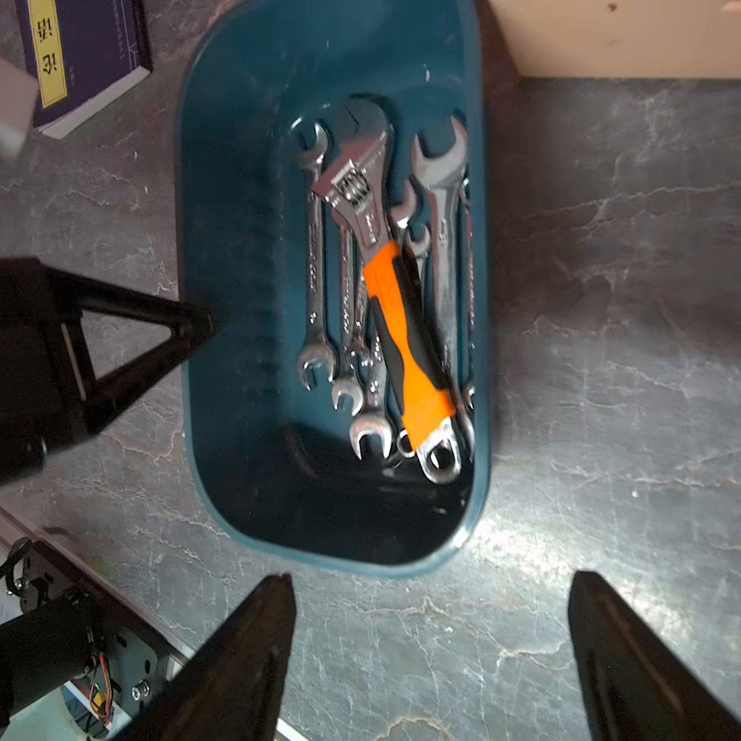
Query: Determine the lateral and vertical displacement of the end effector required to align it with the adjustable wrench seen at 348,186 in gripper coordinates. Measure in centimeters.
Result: left 4.7, up 6.7
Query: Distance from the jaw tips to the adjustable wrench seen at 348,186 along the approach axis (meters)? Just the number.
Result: 0.194
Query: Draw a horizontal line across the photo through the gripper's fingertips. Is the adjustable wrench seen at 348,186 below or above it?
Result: above
